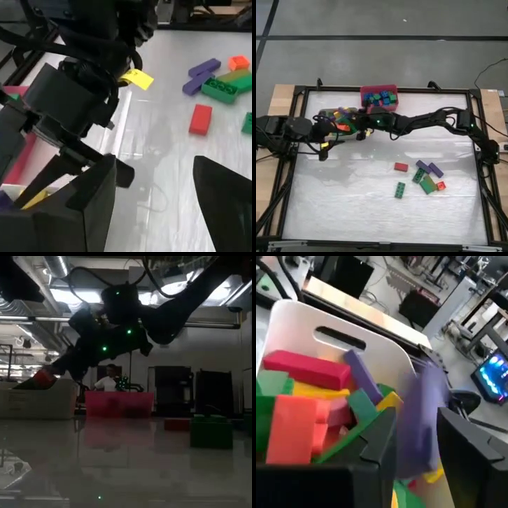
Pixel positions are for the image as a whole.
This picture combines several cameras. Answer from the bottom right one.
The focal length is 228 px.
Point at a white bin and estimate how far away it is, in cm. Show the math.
Position in the image: (294, 320)
Edge pixels: (268, 326), (412, 367)
Size in pixels = sqrt((412 - 268)^2 + (367 - 326)^2) = 150 px
Real size: about 14.0 cm
Depth = focal length * real size / size in pixels = 228 * 14.0 / 150 = 21.3 cm
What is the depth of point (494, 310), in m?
3.76
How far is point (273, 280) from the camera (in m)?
0.29
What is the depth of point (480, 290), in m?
3.68
